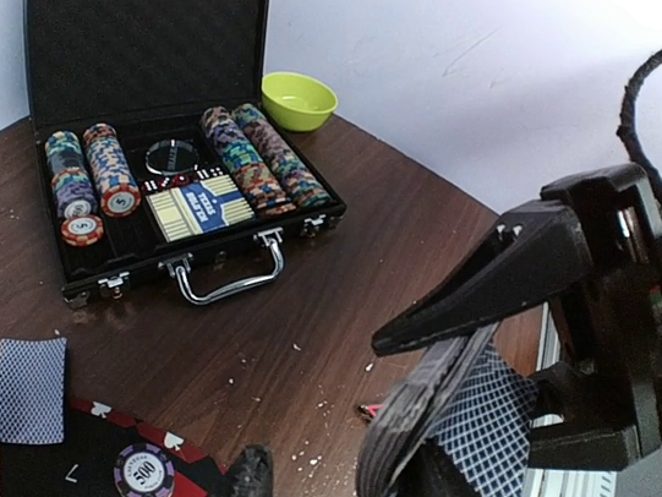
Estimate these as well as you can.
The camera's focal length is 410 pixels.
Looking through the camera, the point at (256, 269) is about 39.1 cm away.
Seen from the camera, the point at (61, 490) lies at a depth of 20.7 cm.
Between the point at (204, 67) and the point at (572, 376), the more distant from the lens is the point at (204, 67).
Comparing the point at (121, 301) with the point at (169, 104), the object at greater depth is the point at (169, 104).
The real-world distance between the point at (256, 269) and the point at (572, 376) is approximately 30.2 cm.
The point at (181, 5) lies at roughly 40.1 cm from the camera.
